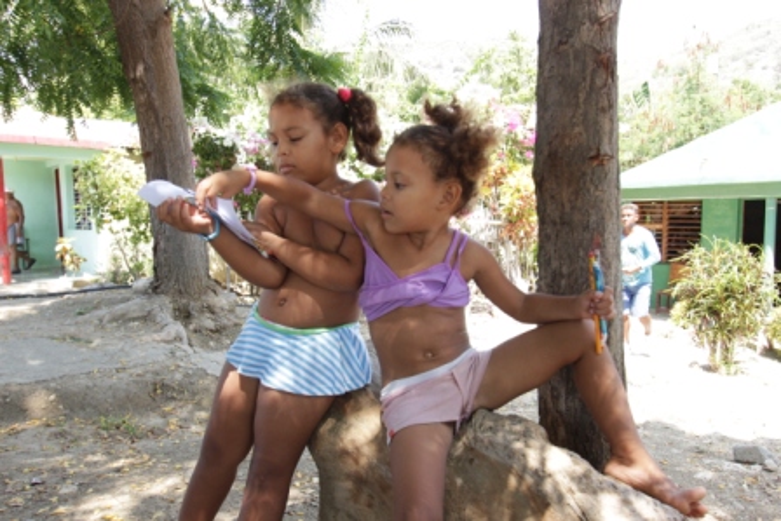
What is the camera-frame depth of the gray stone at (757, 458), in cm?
437.1
